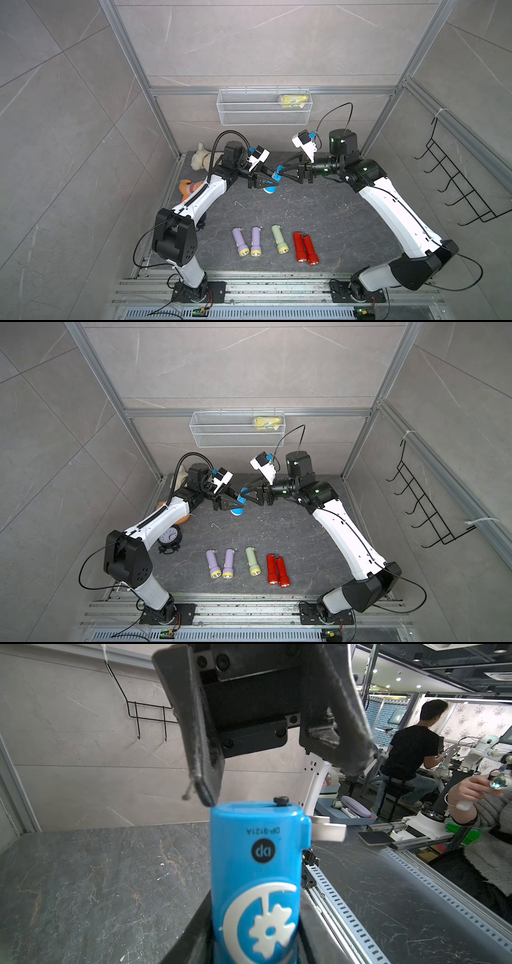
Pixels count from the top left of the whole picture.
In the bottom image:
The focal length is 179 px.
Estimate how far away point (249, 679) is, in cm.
11.3
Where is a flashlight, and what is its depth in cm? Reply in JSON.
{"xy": [254, 865], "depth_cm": 6.1}
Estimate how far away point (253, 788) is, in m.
0.805
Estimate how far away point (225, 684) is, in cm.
11.3
